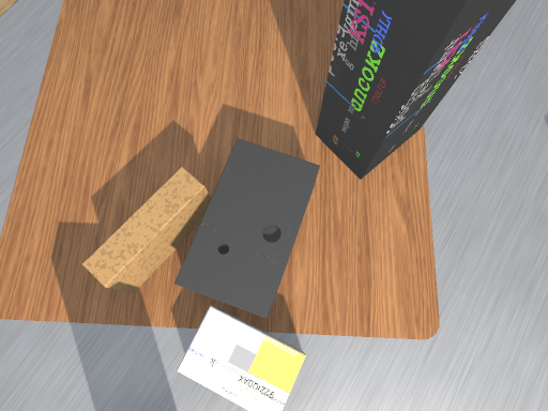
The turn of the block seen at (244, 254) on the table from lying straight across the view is 70 degrees.
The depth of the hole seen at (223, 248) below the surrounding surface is 15 mm.
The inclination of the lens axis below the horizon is 73 degrees.
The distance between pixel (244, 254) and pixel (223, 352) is 71 mm.
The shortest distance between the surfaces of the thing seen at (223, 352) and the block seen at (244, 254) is 5 mm.
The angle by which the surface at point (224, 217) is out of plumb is 90 degrees.
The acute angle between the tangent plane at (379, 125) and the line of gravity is 0 degrees.
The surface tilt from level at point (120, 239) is 0 degrees.
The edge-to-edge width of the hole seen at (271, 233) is 14 mm.
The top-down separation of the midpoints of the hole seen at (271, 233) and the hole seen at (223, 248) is 38 mm.
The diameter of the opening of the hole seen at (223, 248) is 8 mm.
